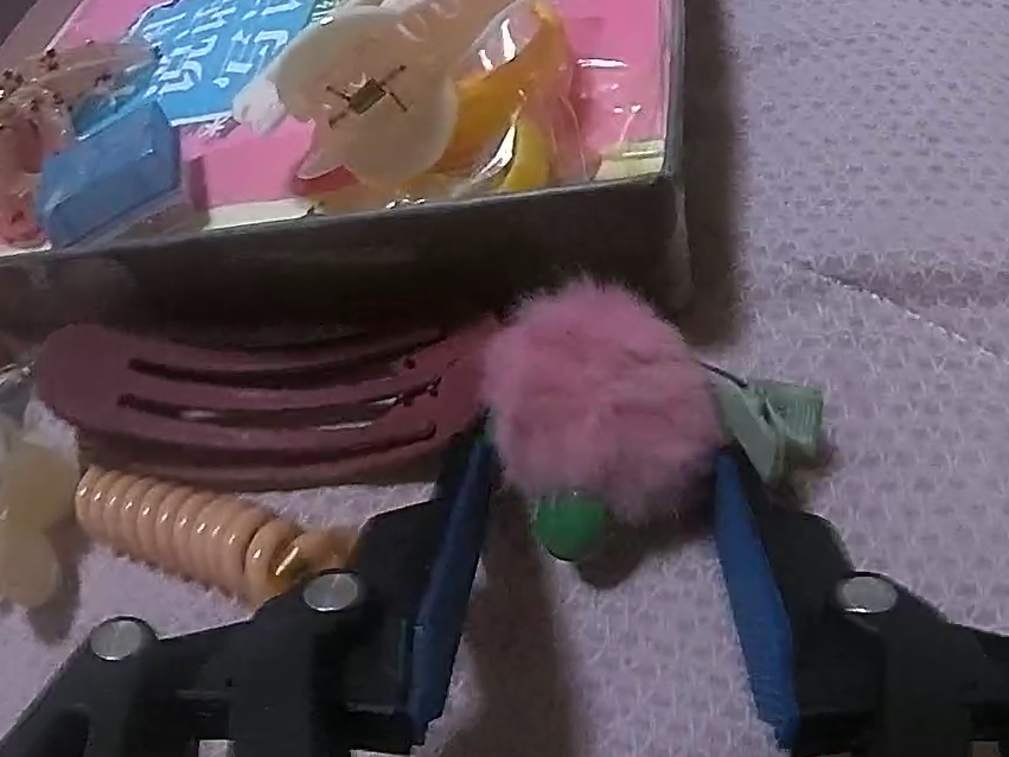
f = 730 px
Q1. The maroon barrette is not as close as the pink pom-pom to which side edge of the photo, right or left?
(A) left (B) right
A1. (B)

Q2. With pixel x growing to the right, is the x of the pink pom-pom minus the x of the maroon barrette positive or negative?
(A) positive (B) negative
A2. (A)

